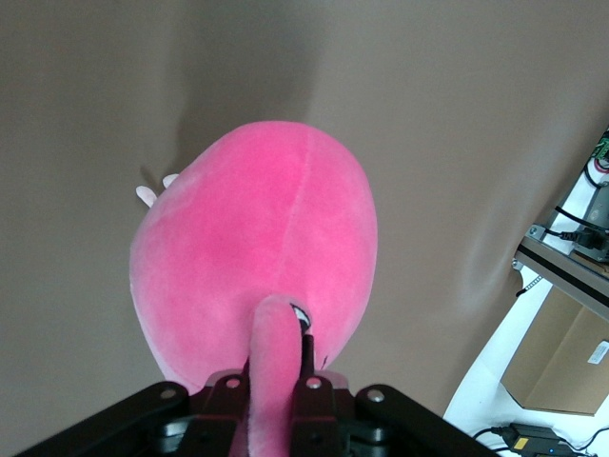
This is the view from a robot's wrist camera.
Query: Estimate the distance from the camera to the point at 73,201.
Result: 45.0cm.
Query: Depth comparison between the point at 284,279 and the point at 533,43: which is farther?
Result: The point at 533,43.
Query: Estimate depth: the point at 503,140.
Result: 50.9cm.
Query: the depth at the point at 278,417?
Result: 10.7cm.
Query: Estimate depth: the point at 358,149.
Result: 48.3cm.
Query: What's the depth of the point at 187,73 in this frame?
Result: 41.5cm.
